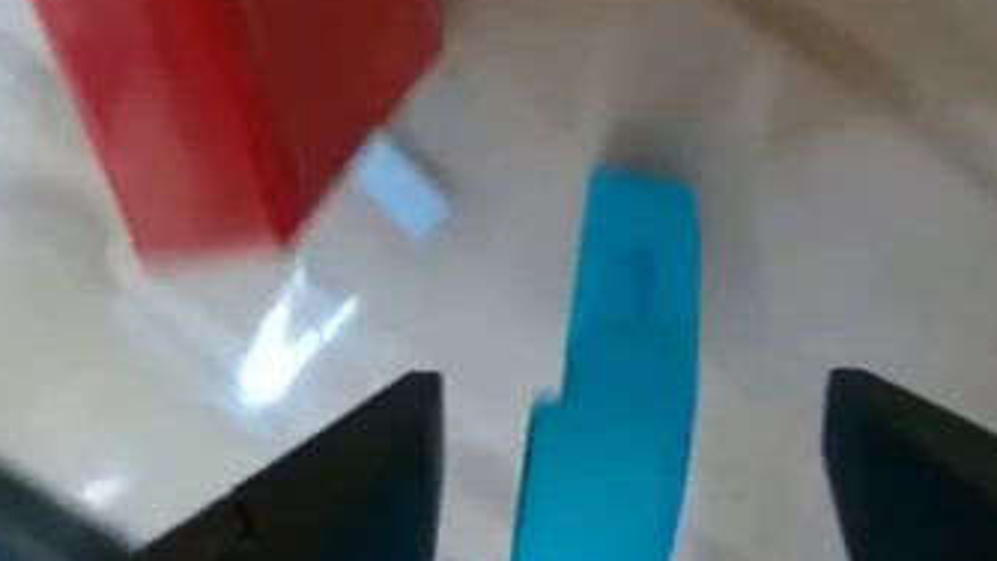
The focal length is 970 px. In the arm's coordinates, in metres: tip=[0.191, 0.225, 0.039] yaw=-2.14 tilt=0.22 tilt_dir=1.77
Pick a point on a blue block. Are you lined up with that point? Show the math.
Blue block: pixel (607, 449)
Going straight down, the gripper lands at: (647, 412)
Gap right in the image ≈ -0.003 m
Gap up in the image ≈ -0.002 m
Image right, in the arm's axes = (cos(yaw), sin(yaw)) = (cos(-2.14), sin(-2.14)) = (-0.539, -0.842)
Image up, in the arm's axes = (-sin(yaw), cos(yaw)) = (0.842, -0.539)
Move = gap right × image right + gap up × image up = -0.003 × (-0.539, -0.842) + (-0.002) × (0.842, -0.539) = (0.000, 0.004) m
Goal = tip + move = (0.191, 0.225) + (0.000, 0.004) = (0.191, 0.229) m
Distance to move = √(0.000² + 0.004²) = 0.004 m
Lined up (within 0.02 m)? 0.004 < 0.02, so yes
